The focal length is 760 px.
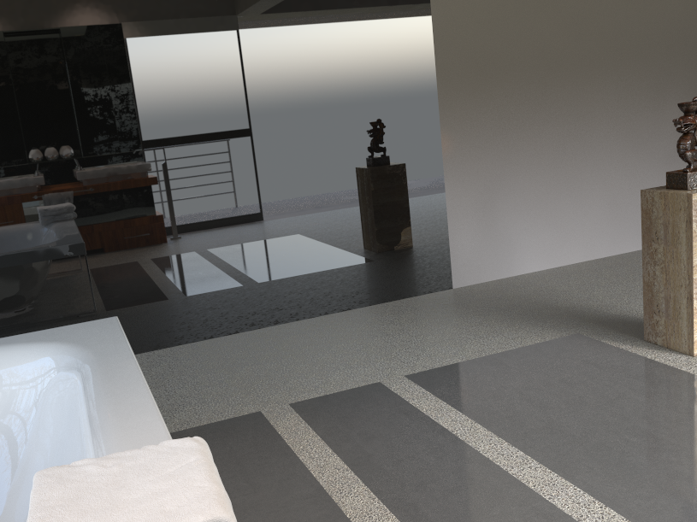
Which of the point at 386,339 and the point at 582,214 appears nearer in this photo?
the point at 386,339

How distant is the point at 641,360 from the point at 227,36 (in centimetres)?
263

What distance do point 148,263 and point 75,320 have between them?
1.58 ft

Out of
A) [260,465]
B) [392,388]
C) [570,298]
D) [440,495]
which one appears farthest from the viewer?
[570,298]

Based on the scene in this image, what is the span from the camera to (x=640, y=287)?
4.39 meters

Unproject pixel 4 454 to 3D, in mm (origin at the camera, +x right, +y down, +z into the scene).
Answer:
(-1150, 646, 2504)

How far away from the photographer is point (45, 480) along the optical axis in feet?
4.12

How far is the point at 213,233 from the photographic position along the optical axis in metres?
4.18

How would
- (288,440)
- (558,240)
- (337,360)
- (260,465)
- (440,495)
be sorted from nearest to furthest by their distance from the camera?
(440,495) → (260,465) → (288,440) → (337,360) → (558,240)

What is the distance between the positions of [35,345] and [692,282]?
2.59 meters

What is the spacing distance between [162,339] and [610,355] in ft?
7.63

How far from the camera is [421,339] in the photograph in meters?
3.86

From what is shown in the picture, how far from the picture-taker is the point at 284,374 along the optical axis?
11.7 feet

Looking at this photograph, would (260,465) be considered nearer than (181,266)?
Yes

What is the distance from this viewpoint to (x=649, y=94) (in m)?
5.17

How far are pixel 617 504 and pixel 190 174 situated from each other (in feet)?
9.09

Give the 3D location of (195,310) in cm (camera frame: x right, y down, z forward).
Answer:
(-85, 28, 421)

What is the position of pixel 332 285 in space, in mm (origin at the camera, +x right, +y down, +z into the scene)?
(-97, 148, 4501)

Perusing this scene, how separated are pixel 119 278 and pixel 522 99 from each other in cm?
269

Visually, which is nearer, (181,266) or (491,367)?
(491,367)

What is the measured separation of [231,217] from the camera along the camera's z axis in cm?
421

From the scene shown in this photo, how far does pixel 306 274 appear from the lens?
443 cm

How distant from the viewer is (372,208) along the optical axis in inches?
178
